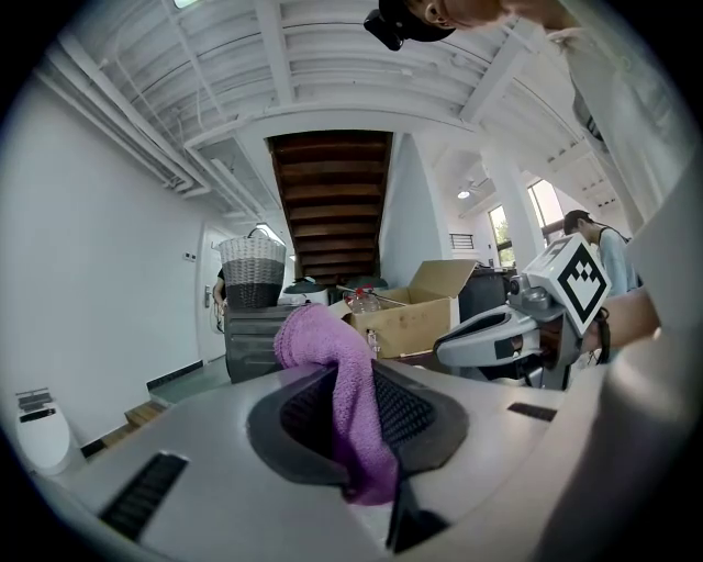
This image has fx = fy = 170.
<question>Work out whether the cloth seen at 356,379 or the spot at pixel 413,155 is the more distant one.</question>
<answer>The spot at pixel 413,155 is the farther one.</answer>
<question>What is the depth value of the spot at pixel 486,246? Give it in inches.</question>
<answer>Close to 133 in.</answer>
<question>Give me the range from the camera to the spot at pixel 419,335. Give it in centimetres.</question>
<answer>80 cm or so.</answer>
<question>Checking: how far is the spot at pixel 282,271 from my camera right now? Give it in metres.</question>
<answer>1.05 m, roughly.</answer>
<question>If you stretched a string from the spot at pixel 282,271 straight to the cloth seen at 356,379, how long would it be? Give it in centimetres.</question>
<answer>roughly 108 cm</answer>
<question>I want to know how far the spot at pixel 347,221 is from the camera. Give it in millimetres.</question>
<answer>It's 2274 mm away.</answer>
